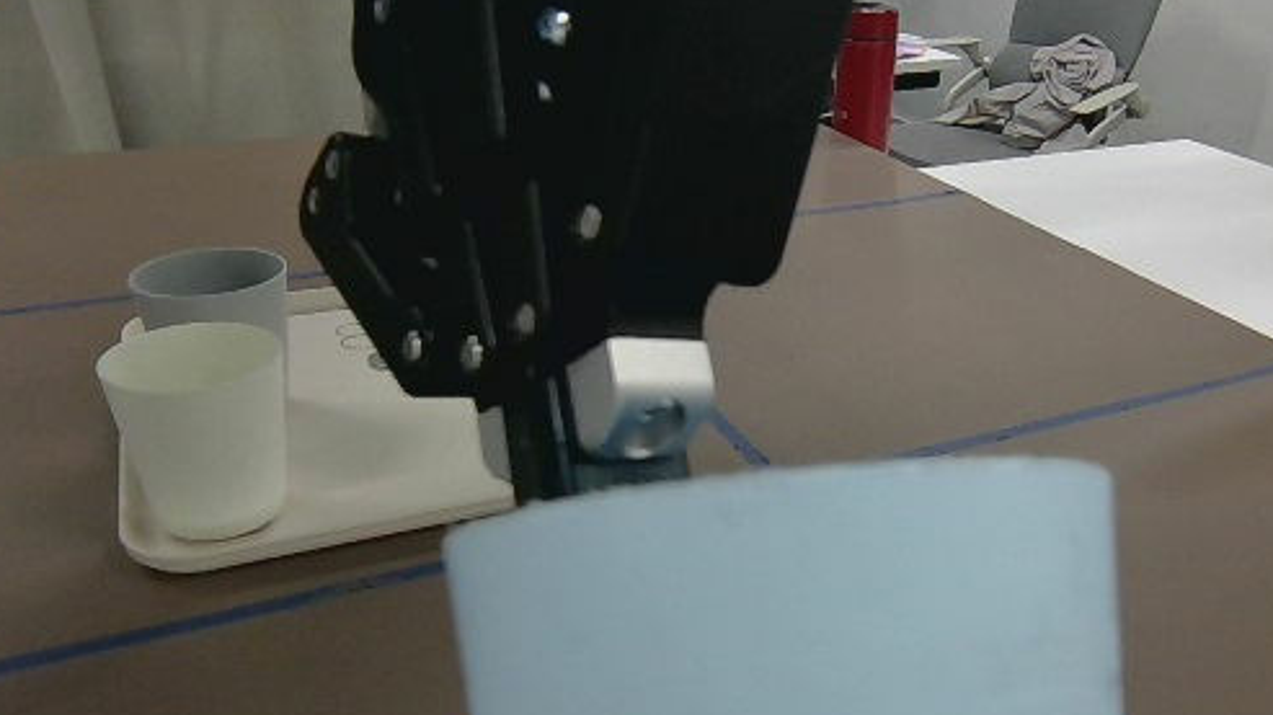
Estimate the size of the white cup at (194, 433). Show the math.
True span ≈ 10.0 cm
Endpoints: (185, 323), (204, 537)
Span in the image = √((204 − 185)² + (537 − 323)²) = 215 px
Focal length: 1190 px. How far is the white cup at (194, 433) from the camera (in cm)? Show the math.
Depth = focal length × true span ÷ span in the image = 1190 × 10.0 ÷ 215 = 55.3 cm
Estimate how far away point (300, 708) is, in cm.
45.9
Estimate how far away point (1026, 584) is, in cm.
11.2
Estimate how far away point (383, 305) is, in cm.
20.6
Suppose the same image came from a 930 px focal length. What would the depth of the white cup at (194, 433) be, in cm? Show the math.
Depth = focal length × true span ÷ span in the image = 930 × 10.0 ÷ 215 = 43.3 cm
